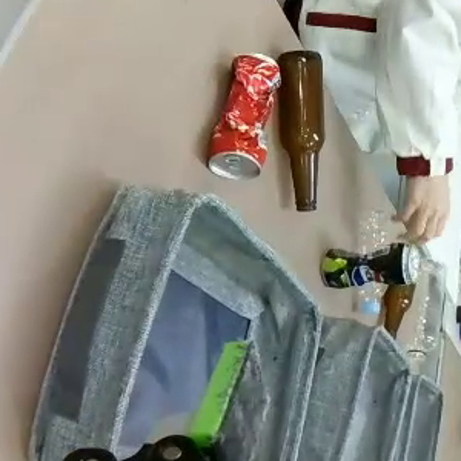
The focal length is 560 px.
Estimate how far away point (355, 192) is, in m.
0.922
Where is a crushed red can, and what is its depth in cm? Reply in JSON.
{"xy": [237, 148], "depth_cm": 52.2}
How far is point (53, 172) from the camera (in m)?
0.365
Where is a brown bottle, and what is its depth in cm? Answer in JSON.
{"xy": [301, 68], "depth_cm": 65.1}
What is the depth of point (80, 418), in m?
0.318
